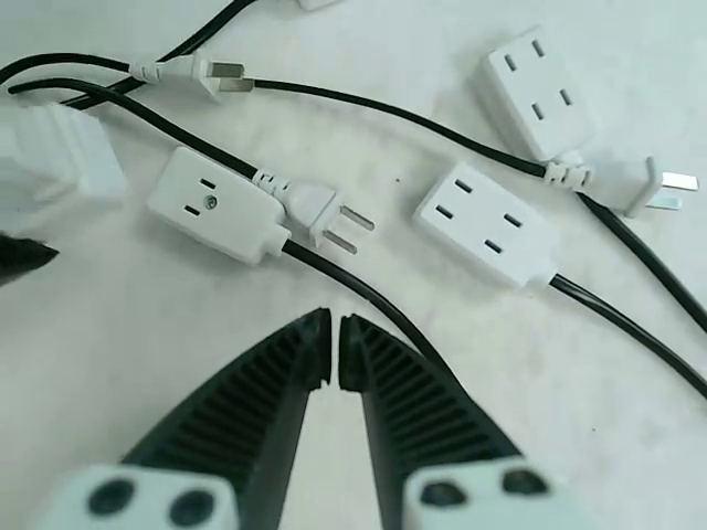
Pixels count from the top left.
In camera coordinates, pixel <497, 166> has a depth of 21.0 centimeters.
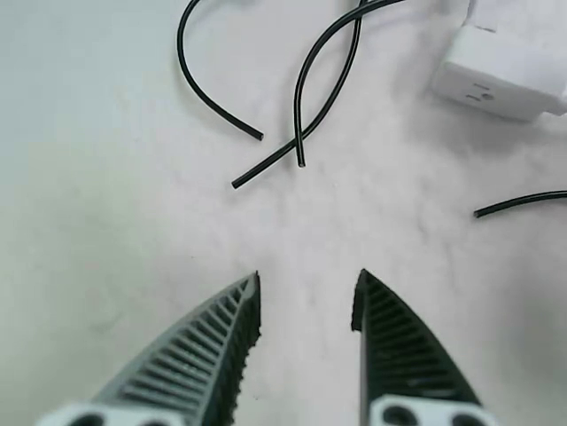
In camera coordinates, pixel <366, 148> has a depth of 19.8 centimeters.
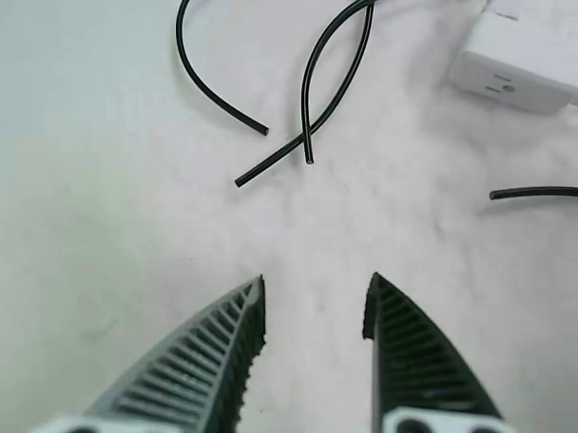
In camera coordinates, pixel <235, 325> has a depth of 10.6 centimeters.
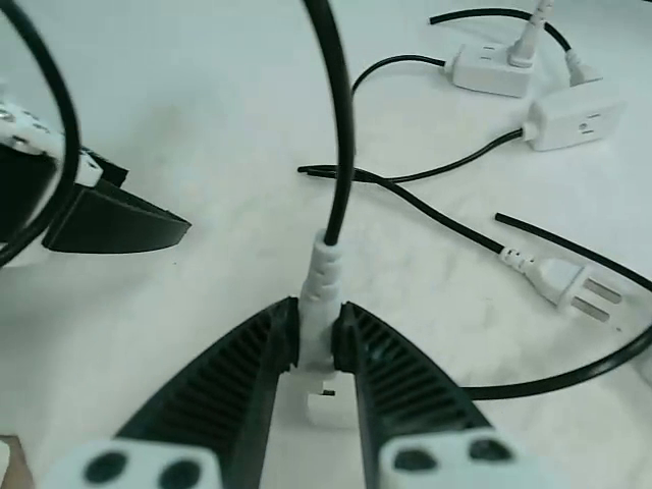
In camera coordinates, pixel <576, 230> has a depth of 23.8 centimeters.
